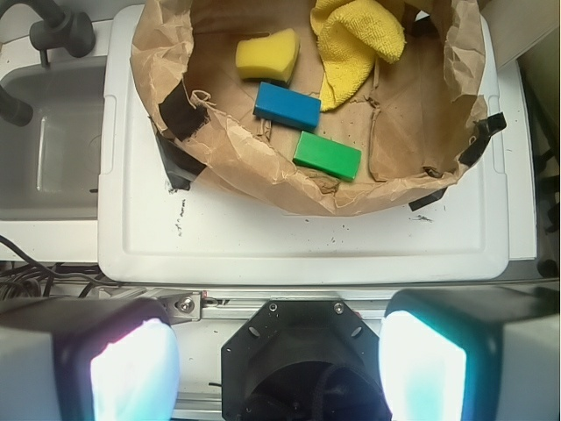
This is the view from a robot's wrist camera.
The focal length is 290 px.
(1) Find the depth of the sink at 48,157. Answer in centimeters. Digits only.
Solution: 34.1
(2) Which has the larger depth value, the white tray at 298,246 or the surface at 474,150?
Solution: white tray at 298,246
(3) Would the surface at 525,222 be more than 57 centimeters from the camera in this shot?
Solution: No.
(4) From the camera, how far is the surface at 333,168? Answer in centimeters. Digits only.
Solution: 27.0
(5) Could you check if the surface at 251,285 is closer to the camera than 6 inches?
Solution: No.
